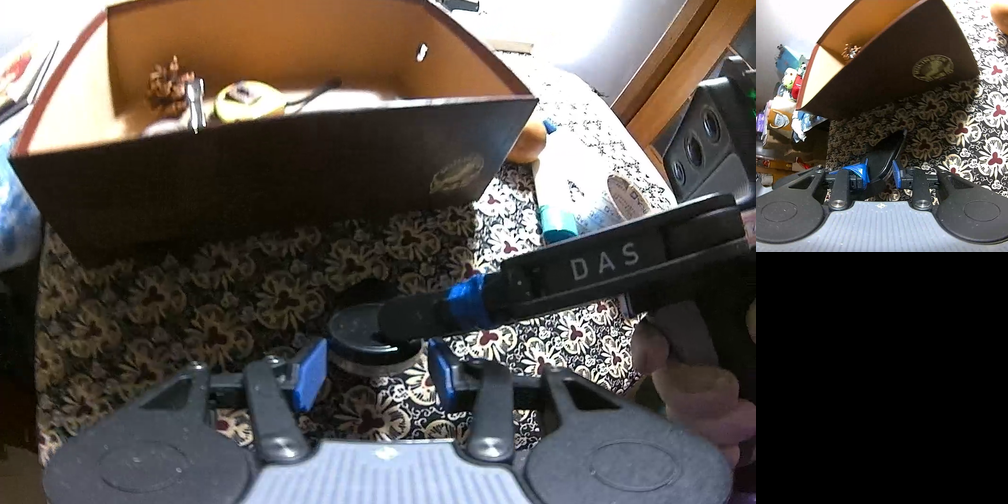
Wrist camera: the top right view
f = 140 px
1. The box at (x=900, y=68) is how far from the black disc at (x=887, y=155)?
8.4 cm
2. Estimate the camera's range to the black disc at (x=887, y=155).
13.6 cm
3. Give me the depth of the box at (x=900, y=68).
12.7 cm
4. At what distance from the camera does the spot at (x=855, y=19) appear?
24.0 cm
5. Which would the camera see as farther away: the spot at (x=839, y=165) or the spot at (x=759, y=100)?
the spot at (x=759, y=100)
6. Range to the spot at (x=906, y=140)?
18.7 cm
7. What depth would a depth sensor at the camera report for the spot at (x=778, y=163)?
300.5 cm
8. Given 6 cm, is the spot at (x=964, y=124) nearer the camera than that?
no
